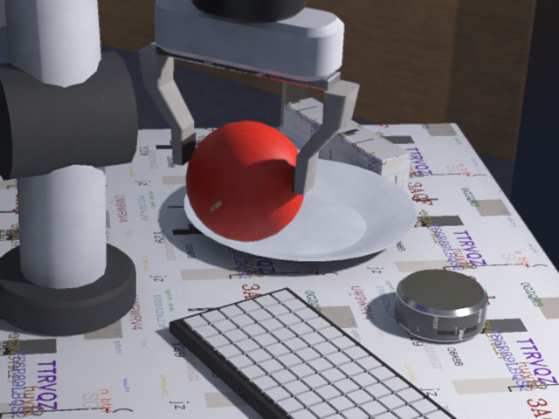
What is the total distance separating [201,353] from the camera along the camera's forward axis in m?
1.23

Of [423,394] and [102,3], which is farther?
[102,3]

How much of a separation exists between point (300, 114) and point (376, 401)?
0.56 meters

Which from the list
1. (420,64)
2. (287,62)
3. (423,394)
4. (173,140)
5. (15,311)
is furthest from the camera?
(420,64)

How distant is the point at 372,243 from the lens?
1.43m

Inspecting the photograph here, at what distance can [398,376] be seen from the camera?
3.937 ft

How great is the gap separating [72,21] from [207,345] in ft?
1.00

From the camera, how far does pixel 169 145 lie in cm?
164.9

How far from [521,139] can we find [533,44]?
0.22 m

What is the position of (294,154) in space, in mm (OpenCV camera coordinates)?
(9, -33, 845)

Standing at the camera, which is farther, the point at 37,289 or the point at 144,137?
the point at 144,137

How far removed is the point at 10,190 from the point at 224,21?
779mm

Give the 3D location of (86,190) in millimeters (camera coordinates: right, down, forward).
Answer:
(-170, -17, 1234)

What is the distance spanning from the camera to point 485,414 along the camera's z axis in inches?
46.45

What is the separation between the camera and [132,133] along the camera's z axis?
121.3 centimetres

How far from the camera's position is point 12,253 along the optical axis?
1.32m

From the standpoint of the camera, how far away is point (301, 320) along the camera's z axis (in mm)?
1276
